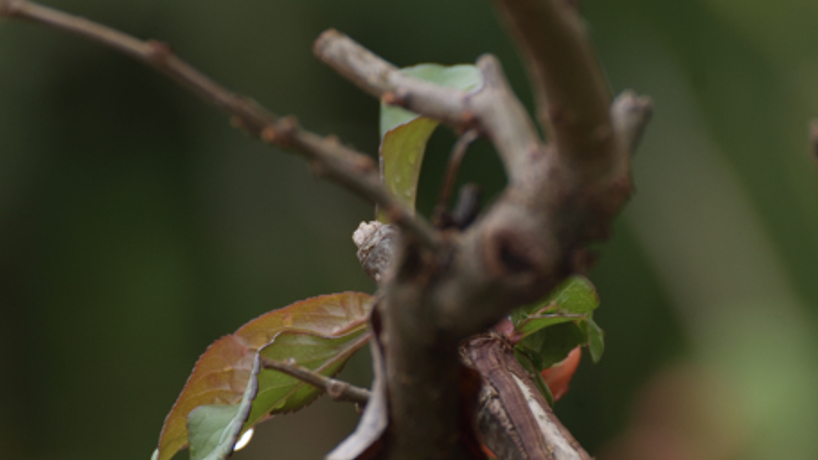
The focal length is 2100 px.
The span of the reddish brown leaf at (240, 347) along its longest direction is 0.045 meters.
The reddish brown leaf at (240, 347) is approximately 0.016 meters in width.
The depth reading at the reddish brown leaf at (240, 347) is 0.346 meters.
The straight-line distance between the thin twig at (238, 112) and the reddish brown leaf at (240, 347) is 0.076 meters.
